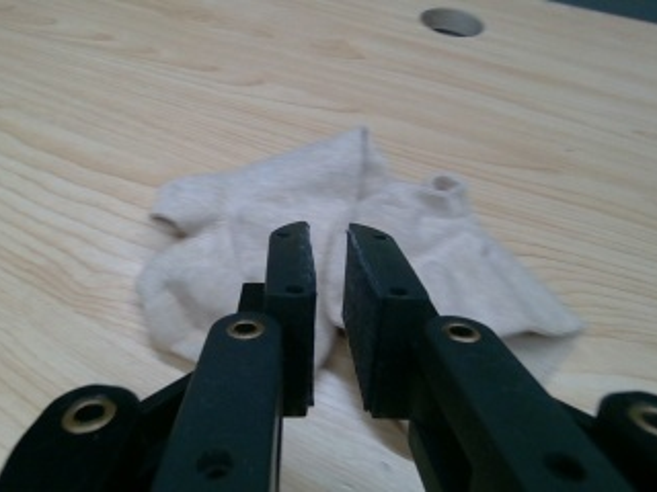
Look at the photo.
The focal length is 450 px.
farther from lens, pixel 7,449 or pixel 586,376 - pixel 586,376
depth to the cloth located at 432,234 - 178 mm
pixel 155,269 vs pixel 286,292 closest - pixel 286,292
